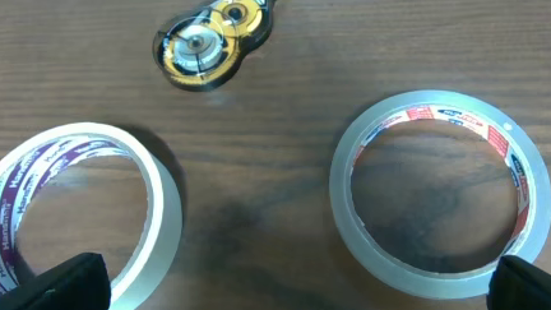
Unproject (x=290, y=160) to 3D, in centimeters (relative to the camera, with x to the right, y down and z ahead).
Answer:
(0.7, 0.2, 20.3)

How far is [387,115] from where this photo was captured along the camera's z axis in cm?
19.8

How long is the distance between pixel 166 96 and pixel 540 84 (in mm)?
195

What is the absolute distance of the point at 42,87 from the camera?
9.49 inches

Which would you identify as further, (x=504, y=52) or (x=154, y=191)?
(x=504, y=52)

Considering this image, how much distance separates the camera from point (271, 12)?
23.8 centimetres

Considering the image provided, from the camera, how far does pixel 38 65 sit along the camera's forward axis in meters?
0.25

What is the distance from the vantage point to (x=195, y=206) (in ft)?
0.66

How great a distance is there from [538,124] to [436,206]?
0.07m

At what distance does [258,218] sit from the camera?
0.639 ft

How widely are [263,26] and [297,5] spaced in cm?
2.7

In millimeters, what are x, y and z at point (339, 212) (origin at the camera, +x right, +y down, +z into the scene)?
(29, 26, 187)

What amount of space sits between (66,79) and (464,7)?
0.756ft

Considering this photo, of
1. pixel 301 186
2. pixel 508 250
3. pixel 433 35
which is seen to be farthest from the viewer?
pixel 433 35

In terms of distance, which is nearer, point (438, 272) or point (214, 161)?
point (438, 272)

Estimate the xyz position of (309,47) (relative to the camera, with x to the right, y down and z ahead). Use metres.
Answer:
(0.019, -0.059, 0.226)

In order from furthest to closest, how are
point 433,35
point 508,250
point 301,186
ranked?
point 433,35
point 301,186
point 508,250

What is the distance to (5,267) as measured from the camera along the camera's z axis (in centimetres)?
19.6

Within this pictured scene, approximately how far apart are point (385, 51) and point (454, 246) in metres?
0.11

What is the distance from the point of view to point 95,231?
204 mm

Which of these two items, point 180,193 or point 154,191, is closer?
point 154,191

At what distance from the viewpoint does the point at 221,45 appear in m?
0.22

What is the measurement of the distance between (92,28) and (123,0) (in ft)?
0.09
